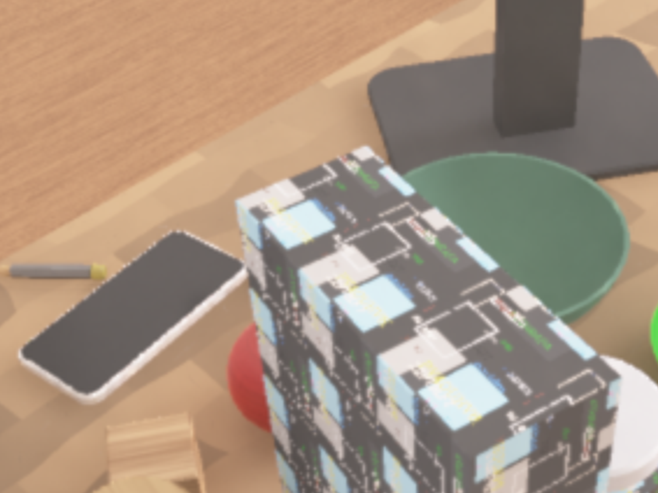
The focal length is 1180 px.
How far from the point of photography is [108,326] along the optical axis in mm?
745

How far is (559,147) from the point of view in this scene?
2.784 feet

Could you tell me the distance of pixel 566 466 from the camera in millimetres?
409

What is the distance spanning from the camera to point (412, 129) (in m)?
0.878

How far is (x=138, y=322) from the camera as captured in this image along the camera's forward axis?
74.6cm

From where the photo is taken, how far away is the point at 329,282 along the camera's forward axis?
43.9 cm

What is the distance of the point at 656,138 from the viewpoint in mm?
848

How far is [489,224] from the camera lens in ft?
2.582
